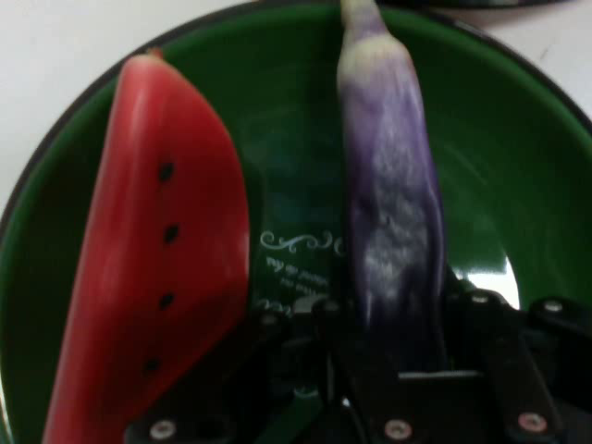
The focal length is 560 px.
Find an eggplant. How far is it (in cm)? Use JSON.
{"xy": [395, 219], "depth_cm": 16.4}
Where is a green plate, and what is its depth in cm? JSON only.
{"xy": [511, 139], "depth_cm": 19.5}
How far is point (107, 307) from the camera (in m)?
0.122
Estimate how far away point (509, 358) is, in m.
0.115
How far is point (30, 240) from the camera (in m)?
0.187
